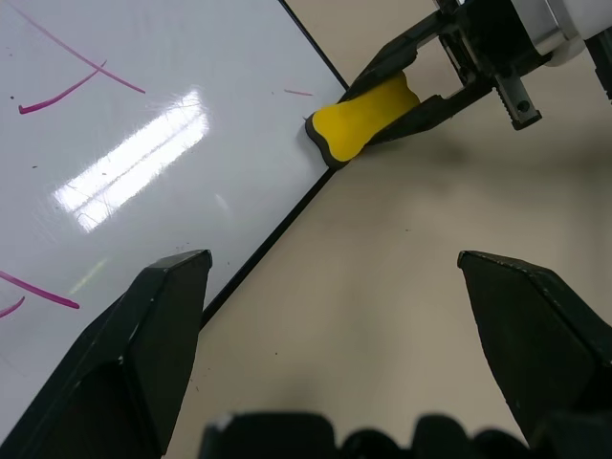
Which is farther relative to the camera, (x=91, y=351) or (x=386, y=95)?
(x=386, y=95)

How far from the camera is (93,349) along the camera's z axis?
5.9cm

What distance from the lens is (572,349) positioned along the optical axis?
0.06 metres

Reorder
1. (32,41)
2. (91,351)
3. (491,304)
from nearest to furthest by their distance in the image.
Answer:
(91,351), (491,304), (32,41)

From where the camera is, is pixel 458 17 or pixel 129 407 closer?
pixel 129 407

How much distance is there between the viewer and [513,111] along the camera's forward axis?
186 millimetres

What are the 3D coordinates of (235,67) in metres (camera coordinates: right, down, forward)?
(-0.040, -0.093, 0.213)

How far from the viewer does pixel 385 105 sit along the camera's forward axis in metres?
0.22

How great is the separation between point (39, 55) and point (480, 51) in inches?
8.10

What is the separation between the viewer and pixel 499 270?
85 mm

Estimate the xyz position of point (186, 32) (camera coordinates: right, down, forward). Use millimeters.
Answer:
(-63, -106, 199)

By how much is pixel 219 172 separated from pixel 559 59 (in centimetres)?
18.1

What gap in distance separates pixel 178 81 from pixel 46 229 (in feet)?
0.32

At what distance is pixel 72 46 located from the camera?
167 mm

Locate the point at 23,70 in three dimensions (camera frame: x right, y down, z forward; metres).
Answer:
(-0.117, -0.067, 0.155)

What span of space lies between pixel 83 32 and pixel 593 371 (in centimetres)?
21.6

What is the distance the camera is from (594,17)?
15.5cm

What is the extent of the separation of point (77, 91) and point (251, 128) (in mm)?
86

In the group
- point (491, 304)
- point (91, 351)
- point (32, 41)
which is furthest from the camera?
point (32, 41)

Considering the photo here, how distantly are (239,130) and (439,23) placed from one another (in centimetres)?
12.3

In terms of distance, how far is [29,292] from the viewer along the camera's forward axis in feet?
0.47

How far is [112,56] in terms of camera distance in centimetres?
17.7

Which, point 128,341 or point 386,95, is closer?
point 128,341
